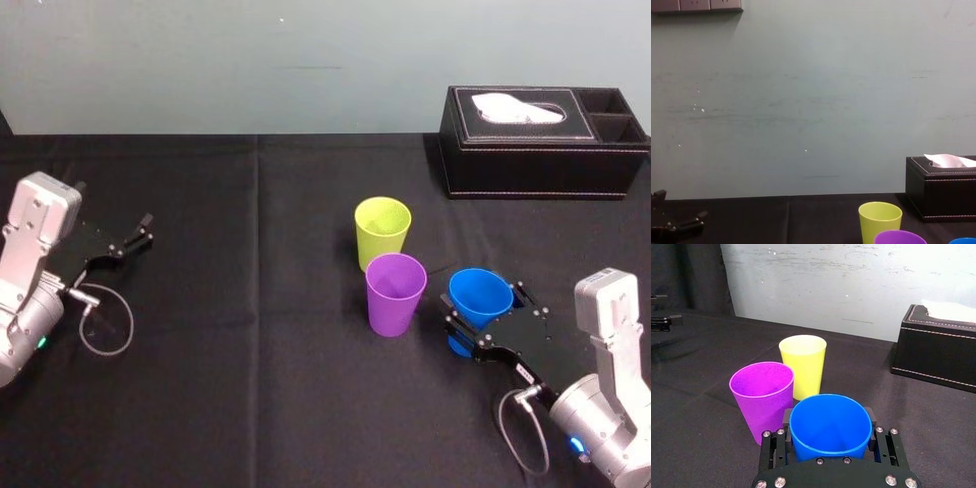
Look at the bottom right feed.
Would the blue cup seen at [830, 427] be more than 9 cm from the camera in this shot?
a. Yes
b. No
a. Yes
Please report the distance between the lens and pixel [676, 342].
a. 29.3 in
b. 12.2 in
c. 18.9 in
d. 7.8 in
c. 18.9 in
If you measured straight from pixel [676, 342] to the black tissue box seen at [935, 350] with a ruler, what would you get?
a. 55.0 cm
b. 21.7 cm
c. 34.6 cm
a. 55.0 cm
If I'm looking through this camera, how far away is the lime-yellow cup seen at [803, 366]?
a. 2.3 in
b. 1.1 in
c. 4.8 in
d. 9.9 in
d. 9.9 in
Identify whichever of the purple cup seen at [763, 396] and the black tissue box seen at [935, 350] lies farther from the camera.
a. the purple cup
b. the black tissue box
b. the black tissue box
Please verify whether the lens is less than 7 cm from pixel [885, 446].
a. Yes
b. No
b. No
